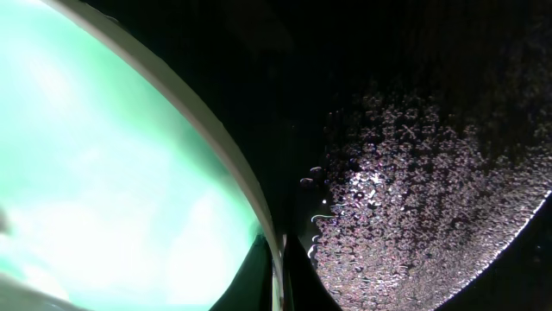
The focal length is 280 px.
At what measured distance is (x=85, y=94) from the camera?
0.293 feet

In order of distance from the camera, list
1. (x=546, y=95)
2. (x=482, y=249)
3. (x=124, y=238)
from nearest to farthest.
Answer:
(x=546, y=95) < (x=482, y=249) < (x=124, y=238)

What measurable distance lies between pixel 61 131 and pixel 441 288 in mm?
150

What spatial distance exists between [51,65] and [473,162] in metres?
0.13

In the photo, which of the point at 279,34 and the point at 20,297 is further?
the point at 20,297

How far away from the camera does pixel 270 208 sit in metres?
0.10

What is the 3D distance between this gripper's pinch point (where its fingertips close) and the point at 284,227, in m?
0.01

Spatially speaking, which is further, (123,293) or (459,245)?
(123,293)

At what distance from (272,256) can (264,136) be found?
0.04 meters

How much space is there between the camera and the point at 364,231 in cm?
9.6

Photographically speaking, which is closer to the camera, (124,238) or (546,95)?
(546,95)

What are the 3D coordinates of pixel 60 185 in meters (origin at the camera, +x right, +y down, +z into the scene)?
(-0.088, 0.013, 0.115)

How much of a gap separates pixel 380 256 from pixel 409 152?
0.04m

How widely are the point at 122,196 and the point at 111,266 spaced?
0.166 ft

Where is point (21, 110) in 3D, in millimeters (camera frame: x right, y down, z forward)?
(-88, -15, 97)

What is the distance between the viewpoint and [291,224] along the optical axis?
97mm

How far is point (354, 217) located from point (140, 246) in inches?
3.74

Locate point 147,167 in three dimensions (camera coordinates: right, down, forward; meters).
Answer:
(-0.045, 0.005, 0.099)

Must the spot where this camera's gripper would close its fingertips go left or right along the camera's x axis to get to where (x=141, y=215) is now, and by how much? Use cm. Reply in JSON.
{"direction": "left", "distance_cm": 5.4}

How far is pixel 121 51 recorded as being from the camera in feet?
0.24

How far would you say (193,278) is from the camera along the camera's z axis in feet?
0.41

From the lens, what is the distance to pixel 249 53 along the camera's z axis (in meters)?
0.07

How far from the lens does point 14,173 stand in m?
0.12

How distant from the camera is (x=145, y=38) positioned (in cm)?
7.5

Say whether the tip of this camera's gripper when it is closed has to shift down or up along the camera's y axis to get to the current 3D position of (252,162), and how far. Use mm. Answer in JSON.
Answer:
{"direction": "up", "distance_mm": 32}

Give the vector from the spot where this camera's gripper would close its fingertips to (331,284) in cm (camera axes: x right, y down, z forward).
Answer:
(2.4, 1.8, 1.9)

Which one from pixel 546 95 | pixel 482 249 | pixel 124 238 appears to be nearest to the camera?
pixel 546 95
